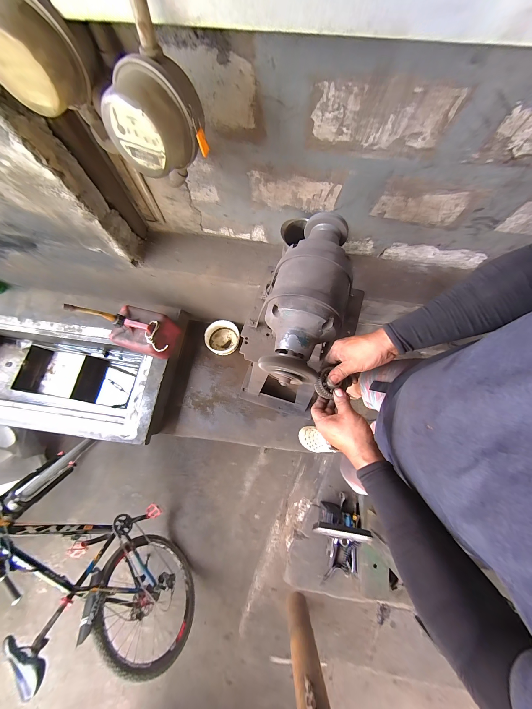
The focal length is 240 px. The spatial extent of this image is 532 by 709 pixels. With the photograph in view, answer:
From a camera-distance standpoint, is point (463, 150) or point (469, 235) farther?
point (469, 235)

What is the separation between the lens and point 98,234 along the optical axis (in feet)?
2.809

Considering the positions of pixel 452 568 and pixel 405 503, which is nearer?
pixel 452 568

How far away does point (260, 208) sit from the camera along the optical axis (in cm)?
87.7

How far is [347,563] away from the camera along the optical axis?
1148 mm

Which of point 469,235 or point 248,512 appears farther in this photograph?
point 248,512

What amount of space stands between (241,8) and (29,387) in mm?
1856

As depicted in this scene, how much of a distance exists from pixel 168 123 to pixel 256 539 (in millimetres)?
2356

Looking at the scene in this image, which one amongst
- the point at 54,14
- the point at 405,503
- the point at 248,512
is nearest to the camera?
the point at 405,503

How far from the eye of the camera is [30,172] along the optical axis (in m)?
0.653

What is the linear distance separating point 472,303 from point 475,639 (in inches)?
15.85

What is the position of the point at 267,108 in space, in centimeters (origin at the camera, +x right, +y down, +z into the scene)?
(0.4, -61.3, 59.8)

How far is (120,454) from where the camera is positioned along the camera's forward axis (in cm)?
200.3

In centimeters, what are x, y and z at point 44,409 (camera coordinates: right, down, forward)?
(-116.1, 28.7, 125.8)

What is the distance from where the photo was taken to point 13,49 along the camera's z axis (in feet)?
1.396

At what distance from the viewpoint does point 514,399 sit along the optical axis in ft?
0.722

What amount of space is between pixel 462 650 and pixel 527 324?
35.0 cm

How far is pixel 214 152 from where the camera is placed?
71.0 centimetres

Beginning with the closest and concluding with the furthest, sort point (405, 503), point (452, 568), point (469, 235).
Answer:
point (452, 568) < point (405, 503) < point (469, 235)

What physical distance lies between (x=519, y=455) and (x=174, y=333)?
121.2 cm

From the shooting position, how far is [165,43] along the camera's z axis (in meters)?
0.511

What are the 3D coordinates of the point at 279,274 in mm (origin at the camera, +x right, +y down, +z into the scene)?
(29, -175, 524)

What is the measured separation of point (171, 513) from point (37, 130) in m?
2.224
